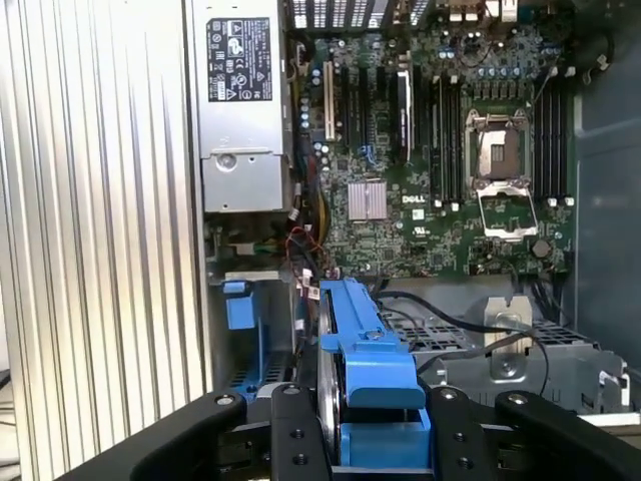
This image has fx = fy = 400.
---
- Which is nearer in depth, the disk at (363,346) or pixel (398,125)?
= disk at (363,346)
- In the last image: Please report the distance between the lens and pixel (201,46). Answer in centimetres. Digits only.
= 30.9
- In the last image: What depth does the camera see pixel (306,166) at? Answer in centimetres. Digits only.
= 40.6
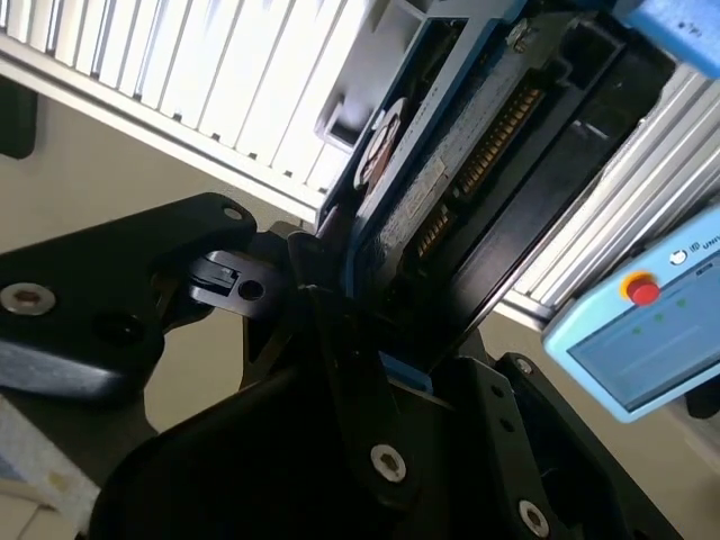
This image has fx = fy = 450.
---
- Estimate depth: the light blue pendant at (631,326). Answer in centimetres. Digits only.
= 51.2
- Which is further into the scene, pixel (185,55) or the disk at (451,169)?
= pixel (185,55)
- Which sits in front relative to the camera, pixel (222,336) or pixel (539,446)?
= pixel (539,446)
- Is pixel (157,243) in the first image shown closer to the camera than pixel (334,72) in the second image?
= No
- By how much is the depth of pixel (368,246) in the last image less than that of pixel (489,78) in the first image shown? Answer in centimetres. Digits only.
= 32.6
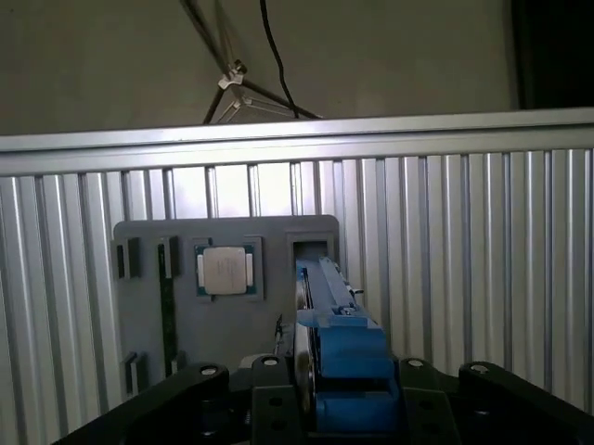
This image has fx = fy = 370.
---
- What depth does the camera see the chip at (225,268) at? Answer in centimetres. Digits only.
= 32.2
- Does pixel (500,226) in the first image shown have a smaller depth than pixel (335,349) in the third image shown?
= No
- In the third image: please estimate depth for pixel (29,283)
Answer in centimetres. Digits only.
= 34.2
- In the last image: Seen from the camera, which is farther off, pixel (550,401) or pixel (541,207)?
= pixel (541,207)
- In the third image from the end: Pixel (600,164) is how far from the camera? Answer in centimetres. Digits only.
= 42.9
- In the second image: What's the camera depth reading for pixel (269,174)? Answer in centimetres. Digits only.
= 46.8
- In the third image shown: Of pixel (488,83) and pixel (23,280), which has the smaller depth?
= pixel (23,280)
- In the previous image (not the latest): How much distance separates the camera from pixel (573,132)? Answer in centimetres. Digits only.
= 8.8
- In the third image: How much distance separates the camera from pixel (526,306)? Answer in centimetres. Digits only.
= 35.6
